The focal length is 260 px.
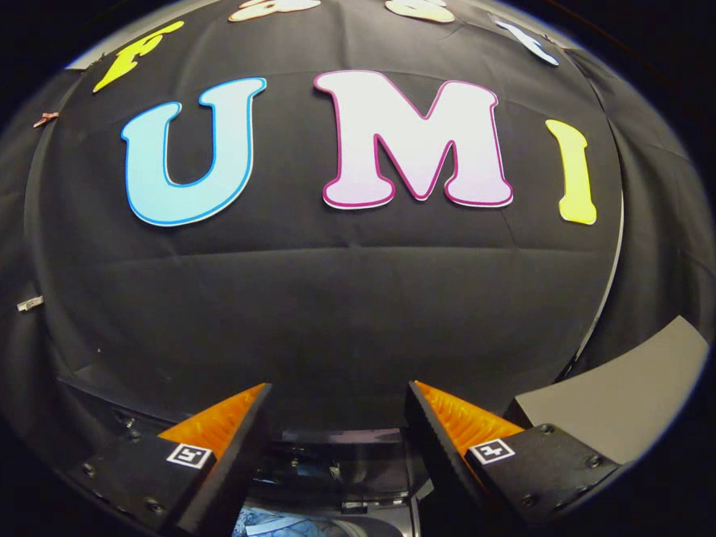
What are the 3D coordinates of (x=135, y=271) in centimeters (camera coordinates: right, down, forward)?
(-45.2, -0.2, 39.5)

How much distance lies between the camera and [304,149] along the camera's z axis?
1.231 feet

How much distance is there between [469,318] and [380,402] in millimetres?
293

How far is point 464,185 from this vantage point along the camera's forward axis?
41.3cm

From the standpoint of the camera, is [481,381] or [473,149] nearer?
[473,149]

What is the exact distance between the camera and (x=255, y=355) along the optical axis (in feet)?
1.523

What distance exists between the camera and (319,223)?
0.411 meters

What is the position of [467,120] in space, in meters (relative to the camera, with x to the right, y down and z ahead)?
(0.204, -0.315, 0.378)

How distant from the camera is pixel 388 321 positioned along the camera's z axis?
467 millimetres

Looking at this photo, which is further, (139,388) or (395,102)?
(139,388)

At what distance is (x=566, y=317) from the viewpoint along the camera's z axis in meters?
0.517

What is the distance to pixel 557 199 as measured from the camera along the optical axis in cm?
43.2

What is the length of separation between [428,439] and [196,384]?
1.986ft

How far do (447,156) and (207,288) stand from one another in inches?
19.72

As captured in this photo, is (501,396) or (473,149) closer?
(473,149)

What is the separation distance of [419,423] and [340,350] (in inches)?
15.20

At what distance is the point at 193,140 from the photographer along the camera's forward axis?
34.6 cm

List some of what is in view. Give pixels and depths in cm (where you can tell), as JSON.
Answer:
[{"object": "black cloth wall", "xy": [320, 307], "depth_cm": 44.8}, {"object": "grey board", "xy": [625, 395]}]
